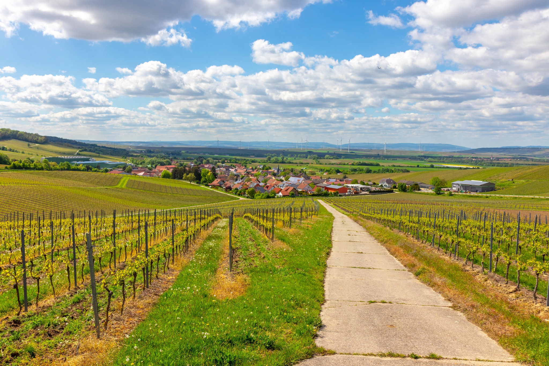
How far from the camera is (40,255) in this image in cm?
1514

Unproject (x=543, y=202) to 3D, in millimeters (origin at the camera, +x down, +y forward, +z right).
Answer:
(3999, 62500, 54968)

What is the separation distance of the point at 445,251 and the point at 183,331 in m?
16.6

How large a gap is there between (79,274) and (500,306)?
49.5 ft

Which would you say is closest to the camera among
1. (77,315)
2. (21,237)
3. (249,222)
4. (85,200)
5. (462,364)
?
(462,364)

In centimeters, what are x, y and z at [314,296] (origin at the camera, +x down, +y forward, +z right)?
(388, 1047, 137)

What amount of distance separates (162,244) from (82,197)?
5987cm

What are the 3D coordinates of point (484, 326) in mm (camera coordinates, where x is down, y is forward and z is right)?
(3927, 8344, 5737)

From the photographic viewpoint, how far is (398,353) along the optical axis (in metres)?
6.91

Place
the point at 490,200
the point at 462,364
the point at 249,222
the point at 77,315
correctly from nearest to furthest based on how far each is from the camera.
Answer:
the point at 462,364
the point at 77,315
the point at 249,222
the point at 490,200

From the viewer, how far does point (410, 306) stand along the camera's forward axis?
9977 mm

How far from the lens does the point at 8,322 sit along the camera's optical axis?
797 cm

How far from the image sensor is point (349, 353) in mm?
6883

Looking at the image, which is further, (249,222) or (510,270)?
(249,222)

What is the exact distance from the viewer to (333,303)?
1019 centimetres

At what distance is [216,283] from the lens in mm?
11039

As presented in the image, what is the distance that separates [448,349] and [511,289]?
6.04 m

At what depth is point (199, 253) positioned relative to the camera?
650 inches

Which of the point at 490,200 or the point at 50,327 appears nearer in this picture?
the point at 50,327

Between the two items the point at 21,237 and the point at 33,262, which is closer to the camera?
the point at 21,237

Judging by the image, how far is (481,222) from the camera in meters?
25.1

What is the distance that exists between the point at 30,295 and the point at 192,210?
42.8m

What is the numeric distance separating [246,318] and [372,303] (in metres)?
4.51
